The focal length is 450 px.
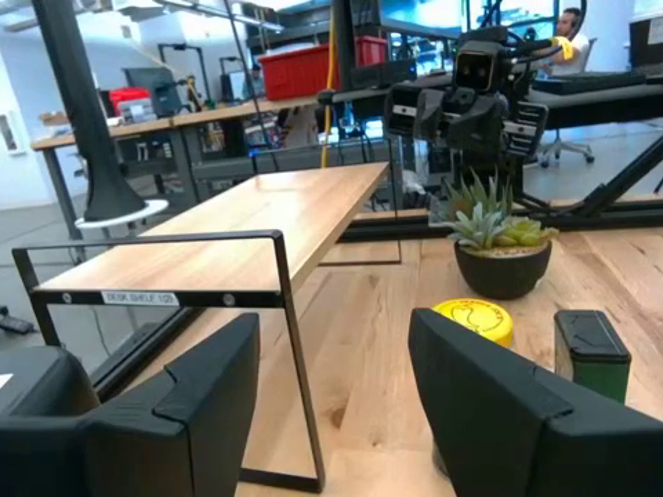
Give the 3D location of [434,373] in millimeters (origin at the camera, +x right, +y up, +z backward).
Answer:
(21, -25, -92)

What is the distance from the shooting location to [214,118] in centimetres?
266.9

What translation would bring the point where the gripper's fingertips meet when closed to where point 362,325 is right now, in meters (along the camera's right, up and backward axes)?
(0.031, -0.065, -0.390)

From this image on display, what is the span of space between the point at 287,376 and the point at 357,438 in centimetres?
10.7

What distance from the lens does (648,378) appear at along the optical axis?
0.37 metres

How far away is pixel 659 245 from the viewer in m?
0.60

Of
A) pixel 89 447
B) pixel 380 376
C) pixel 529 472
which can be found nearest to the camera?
pixel 89 447

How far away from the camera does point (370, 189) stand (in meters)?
0.49

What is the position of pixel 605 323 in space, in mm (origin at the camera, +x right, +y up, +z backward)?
(176, -49, -300)

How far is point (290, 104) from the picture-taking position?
2.47 metres

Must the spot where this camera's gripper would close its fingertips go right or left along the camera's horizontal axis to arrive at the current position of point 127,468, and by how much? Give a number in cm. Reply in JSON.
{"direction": "left", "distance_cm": 2.1}

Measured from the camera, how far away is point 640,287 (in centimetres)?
50.6

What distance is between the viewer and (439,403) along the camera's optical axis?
0.09m

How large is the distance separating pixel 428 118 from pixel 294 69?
2.06 m

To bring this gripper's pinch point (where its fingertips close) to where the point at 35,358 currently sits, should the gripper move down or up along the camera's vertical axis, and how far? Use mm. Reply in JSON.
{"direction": "down", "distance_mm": 31}

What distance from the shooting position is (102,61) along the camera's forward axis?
4341mm

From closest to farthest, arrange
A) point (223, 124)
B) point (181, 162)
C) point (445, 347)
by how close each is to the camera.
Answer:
point (445, 347)
point (181, 162)
point (223, 124)

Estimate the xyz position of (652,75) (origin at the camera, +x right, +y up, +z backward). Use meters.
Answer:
(0.675, 0.365, -0.990)

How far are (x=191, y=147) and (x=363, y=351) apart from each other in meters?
2.71

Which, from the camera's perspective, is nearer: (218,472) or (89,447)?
(89,447)

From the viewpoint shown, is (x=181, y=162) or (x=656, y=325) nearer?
(x=656, y=325)

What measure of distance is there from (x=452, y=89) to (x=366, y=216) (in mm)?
352

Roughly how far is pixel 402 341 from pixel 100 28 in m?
5.08

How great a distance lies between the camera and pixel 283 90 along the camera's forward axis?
245.1 centimetres

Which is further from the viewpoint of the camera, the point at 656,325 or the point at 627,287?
the point at 627,287

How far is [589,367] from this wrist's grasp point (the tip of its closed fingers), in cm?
22.4

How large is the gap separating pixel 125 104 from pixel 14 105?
2.09m
